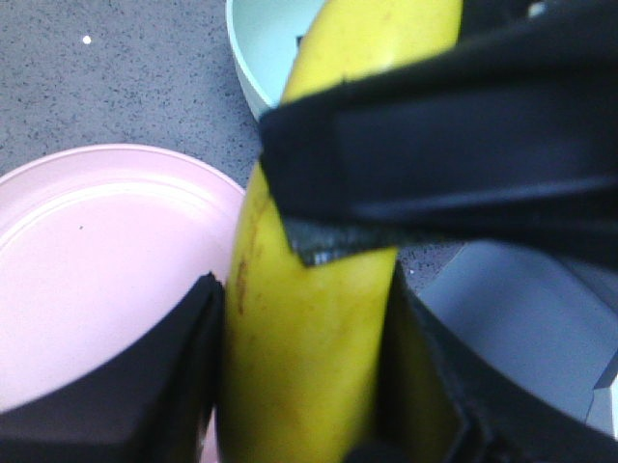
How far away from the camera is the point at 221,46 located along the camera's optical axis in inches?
14.63

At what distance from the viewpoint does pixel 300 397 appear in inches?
3.96

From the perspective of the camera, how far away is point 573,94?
0.064m

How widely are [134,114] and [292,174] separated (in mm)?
275

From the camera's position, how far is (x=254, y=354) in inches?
4.02

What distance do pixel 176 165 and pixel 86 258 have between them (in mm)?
76

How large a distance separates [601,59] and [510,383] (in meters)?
0.052

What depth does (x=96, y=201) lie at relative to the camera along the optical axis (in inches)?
11.58

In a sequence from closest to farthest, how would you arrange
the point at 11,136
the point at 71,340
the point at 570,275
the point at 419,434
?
the point at 419,434 < the point at 71,340 < the point at 11,136 < the point at 570,275

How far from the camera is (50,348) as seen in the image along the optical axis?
0.260 m

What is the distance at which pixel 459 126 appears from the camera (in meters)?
0.073

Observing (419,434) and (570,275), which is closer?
(419,434)

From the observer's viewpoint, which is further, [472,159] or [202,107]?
[202,107]

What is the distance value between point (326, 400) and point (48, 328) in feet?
0.725

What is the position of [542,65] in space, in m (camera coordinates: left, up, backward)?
(-0.032, 0.020, -0.065)

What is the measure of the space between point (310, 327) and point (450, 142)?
0.156 feet

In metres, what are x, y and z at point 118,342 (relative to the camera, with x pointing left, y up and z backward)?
(0.107, -0.074, -0.267)

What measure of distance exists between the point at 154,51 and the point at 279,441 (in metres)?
0.326

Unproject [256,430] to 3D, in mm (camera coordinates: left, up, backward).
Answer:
(12, -49, -105)

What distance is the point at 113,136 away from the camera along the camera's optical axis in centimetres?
32.4

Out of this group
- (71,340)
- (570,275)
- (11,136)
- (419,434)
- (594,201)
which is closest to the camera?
(594,201)

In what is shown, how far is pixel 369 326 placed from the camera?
0.341 feet
